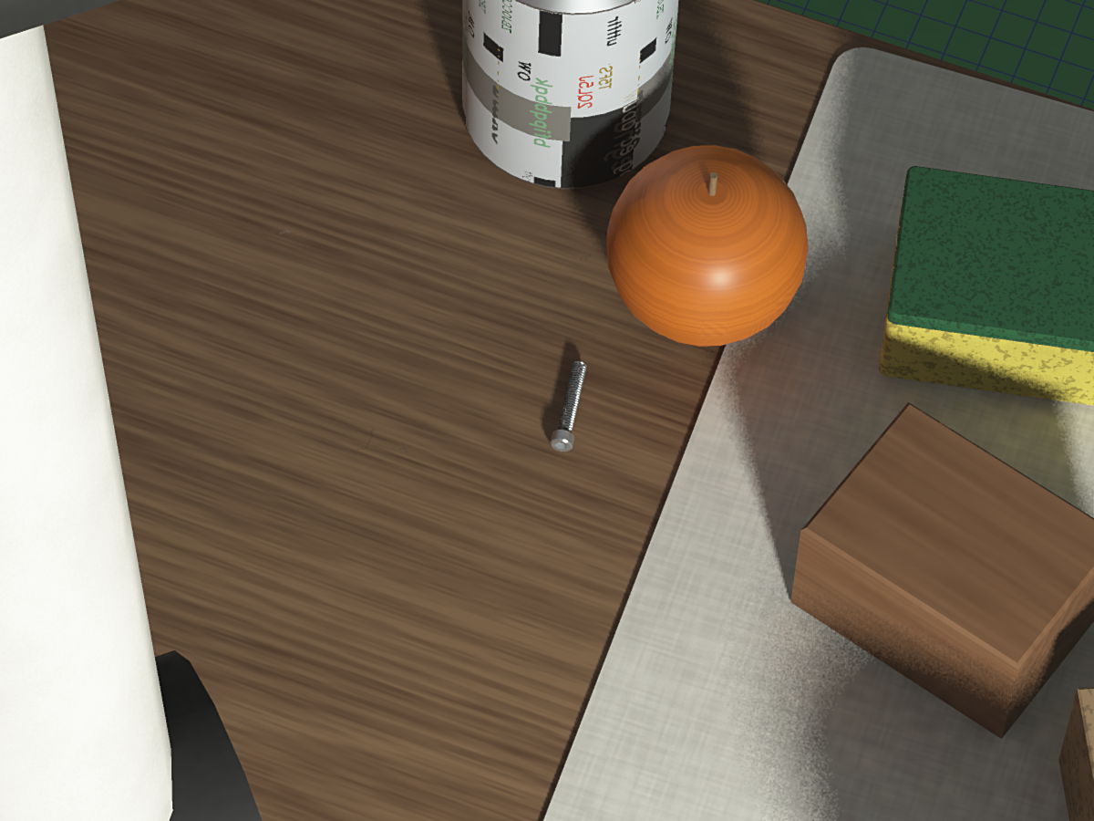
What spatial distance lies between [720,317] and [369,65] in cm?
18.4

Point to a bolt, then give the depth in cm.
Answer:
(569,410), 149.3 cm

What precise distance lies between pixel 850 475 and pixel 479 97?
8.01 inches

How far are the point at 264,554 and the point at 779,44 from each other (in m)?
0.279

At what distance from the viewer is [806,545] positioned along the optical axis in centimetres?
142.4

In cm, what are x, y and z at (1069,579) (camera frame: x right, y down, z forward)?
(16.8, 5.4, 141.0)

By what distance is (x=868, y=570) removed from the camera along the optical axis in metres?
1.410

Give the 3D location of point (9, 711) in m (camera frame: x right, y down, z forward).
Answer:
(-0.130, 0.073, 1.059)

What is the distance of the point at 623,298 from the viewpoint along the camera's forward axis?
149.4cm

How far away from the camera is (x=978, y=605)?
1404 mm

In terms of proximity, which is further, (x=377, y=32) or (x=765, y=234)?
(x=377, y=32)

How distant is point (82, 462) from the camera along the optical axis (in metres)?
1.017

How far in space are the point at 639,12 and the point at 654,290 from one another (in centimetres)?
9.3

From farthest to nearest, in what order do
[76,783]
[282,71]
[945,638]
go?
[282,71]
[945,638]
[76,783]

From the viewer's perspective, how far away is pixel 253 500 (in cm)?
147.9

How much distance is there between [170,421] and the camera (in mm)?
1494

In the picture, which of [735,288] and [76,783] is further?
[735,288]

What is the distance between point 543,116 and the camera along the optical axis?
4.950ft
